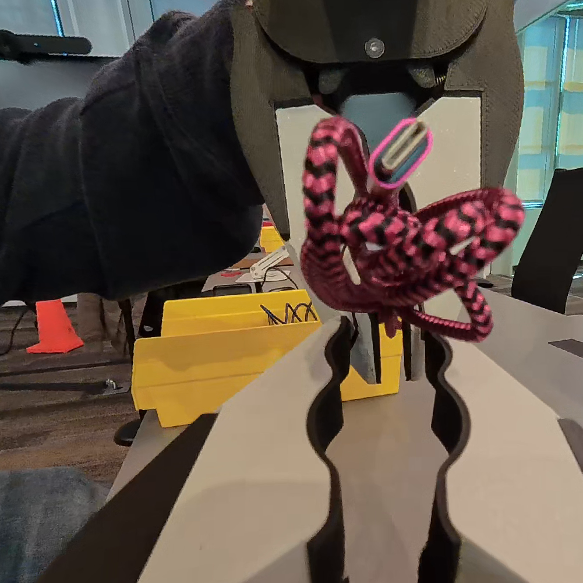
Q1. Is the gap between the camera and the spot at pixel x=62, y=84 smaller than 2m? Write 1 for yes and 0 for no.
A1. 0

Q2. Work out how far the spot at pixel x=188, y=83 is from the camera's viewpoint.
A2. 0.264m

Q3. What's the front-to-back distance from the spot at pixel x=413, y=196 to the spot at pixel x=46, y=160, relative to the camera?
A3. 0.171m

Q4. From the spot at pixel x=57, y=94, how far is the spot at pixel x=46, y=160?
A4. 3.758m

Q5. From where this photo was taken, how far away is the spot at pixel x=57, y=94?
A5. 3.673m

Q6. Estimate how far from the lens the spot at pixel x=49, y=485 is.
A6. 0.432m

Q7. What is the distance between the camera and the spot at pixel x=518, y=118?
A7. 0.149m

